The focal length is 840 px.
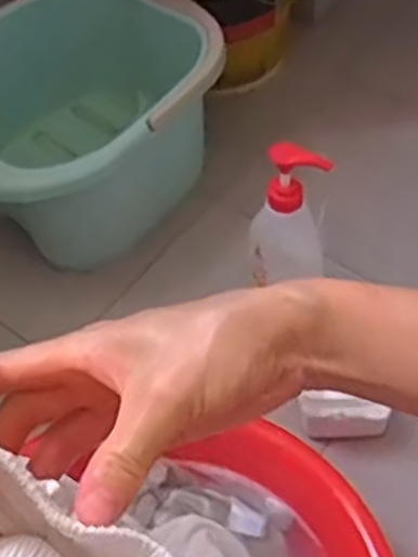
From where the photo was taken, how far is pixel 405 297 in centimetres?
36.1

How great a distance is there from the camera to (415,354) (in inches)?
14.04

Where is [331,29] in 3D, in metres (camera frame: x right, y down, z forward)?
(0.187, -0.379, 1.247)

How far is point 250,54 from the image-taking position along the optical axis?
1177 mm

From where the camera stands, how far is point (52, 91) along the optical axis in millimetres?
1148

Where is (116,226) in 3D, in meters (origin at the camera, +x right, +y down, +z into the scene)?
(-0.119, -0.068, 1.067)

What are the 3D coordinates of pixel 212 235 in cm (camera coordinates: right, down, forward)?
(0.5, -5.8, 109.6)

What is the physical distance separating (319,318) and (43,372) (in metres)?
0.124

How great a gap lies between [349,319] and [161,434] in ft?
0.300

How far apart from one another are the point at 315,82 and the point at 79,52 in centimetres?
33.7

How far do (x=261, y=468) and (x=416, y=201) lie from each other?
472mm

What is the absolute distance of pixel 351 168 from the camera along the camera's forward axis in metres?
1.095

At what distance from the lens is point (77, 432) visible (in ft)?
1.333

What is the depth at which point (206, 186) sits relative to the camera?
1.114 meters

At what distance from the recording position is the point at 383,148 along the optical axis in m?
1.118

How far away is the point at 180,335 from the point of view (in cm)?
36.6

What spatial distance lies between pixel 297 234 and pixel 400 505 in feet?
0.900
